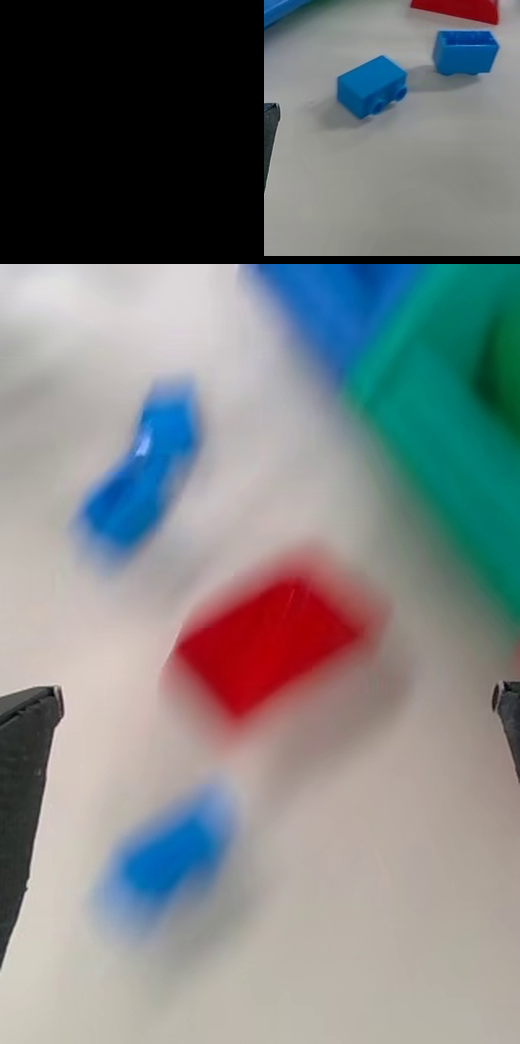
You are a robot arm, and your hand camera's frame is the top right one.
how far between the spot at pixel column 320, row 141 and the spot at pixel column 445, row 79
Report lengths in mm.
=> Straight line: 78 mm.
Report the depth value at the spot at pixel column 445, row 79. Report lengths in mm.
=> Approximately 206 mm.
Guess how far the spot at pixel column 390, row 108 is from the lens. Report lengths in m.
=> About 0.187 m.
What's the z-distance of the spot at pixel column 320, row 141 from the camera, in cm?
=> The depth is 16.9 cm.
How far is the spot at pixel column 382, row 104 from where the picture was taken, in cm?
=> The camera is 17.9 cm from the spot at pixel column 382, row 104.
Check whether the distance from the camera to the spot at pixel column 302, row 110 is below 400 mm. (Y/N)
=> Y
